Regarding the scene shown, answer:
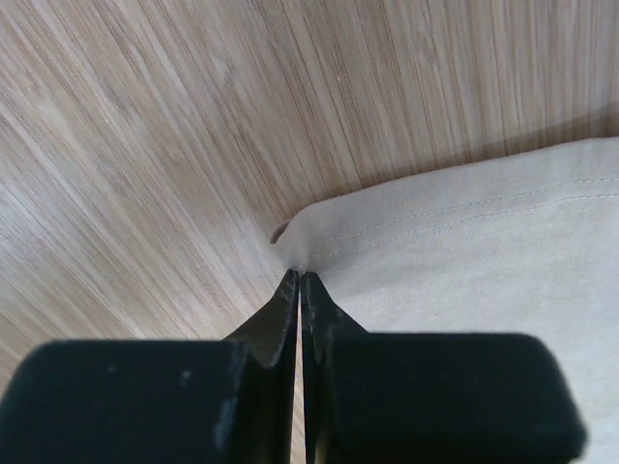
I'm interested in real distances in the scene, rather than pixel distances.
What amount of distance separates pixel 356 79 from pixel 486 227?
0.238 feet

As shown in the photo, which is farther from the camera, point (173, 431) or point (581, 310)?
point (581, 310)

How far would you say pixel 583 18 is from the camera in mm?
105

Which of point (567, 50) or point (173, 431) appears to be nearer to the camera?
point (173, 431)

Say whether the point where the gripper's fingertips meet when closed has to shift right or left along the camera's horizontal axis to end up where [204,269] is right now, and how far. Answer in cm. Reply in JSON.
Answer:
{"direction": "left", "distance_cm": 3.9}

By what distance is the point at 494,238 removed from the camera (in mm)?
142

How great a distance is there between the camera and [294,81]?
113 millimetres

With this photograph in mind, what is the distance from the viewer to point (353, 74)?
4.41 inches

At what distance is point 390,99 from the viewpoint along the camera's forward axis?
0.116 meters

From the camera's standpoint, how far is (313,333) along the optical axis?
0.086m

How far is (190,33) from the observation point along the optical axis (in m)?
0.105

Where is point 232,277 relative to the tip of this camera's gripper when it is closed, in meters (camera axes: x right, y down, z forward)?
(-0.028, 0.000, 0.005)

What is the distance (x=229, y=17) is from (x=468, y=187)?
0.092 meters

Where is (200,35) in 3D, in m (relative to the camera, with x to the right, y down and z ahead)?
(-0.031, -0.056, 0.106)

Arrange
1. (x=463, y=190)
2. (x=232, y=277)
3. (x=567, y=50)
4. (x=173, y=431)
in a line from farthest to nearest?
(x=232, y=277) > (x=463, y=190) > (x=567, y=50) > (x=173, y=431)

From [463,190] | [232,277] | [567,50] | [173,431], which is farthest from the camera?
[232,277]

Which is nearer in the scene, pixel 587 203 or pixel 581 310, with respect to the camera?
pixel 587 203

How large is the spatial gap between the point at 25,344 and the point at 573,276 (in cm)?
24.2

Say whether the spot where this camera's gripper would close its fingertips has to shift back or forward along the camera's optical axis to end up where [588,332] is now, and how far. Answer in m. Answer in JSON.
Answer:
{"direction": "forward", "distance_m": 0.021}

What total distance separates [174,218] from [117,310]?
0.188 ft

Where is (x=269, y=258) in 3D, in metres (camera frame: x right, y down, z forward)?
(-0.016, 0.010, 0.149)

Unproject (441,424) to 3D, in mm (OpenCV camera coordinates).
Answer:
(10, 15, 30)

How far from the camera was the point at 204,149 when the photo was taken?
0.408ft

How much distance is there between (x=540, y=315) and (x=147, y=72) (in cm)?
17.9

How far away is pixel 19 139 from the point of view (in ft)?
0.398

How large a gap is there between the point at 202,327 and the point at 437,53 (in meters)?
0.141

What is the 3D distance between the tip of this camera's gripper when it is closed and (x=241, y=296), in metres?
0.029
